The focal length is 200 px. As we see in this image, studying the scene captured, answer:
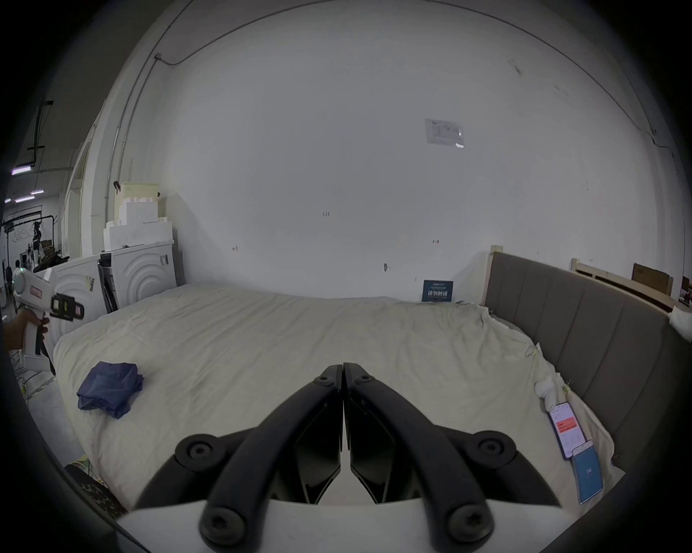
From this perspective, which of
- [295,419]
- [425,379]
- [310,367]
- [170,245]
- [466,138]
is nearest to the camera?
[295,419]

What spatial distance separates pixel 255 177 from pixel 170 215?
970 millimetres

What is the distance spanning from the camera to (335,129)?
3.167 ft

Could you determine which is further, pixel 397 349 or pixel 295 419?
pixel 397 349

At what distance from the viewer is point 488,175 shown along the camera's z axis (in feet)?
2.898

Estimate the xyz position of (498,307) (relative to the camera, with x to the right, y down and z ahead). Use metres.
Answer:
(0.710, 0.140, 0.777)

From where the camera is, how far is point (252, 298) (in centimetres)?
104.8

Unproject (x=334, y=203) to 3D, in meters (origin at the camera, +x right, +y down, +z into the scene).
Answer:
(-0.065, -0.404, 1.070)

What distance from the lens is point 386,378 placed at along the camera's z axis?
1.585ft

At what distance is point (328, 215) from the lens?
1.091 m

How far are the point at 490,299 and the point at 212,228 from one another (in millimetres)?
1782

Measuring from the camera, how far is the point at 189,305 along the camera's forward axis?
0.872 metres

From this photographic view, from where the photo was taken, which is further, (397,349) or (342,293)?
(342,293)

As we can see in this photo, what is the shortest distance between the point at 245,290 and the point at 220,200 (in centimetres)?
65.1

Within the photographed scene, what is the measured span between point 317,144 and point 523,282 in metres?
1.223

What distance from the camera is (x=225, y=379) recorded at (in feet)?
1.421

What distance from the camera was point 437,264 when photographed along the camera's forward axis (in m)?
1.053

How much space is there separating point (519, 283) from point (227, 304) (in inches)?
53.12

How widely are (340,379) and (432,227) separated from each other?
108.0cm

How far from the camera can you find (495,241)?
3.147 ft

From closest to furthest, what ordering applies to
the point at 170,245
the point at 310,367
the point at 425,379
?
the point at 425,379
the point at 310,367
the point at 170,245

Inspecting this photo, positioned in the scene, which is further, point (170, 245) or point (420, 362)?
point (170, 245)

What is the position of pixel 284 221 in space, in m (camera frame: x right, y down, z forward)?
(-0.360, -0.324, 1.137)
